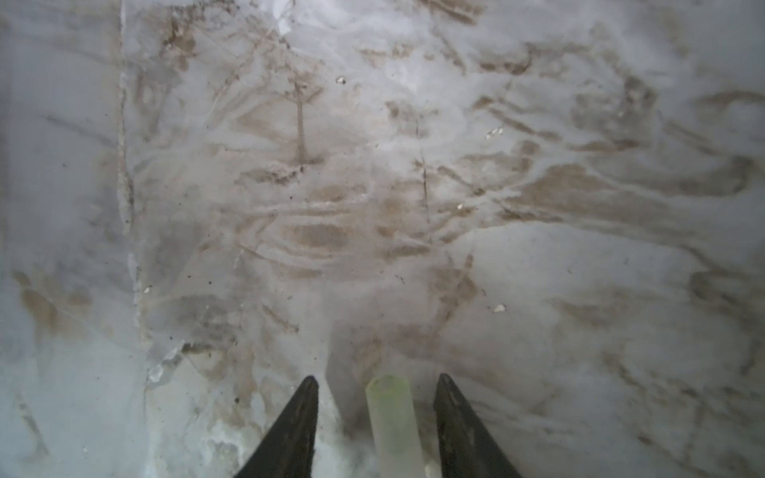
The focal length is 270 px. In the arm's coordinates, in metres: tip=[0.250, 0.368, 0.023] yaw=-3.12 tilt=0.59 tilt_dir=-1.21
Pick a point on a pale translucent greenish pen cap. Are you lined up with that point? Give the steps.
Pale translucent greenish pen cap: pixel (394, 417)
Where the gripper would land: (381, 384)
Gap right in the picture ≈ 0.005 m
Gap up in the picture ≈ -0.011 m
Picture right, in the arm's axes = (cos(yaw), sin(yaw)) = (cos(-3.12), sin(-3.12)) = (-1.000, -0.022)
Picture up, in the arm's axes = (-sin(yaw), cos(yaw)) = (0.022, -1.000)
Move = gap right × picture right + gap up × picture up = 0.005 × (-1.000, -0.022) + (-0.011) × (0.022, -1.000) = (-0.005, 0.011) m
Goal = tip + move = (0.250, 0.368) + (-0.005, 0.011) = (0.245, 0.379) m
Distance to move = √((-0.005)² + 0.011²) = 0.012 m
Lined up (within 0.02 m)? 0.012 < 0.02, so yes
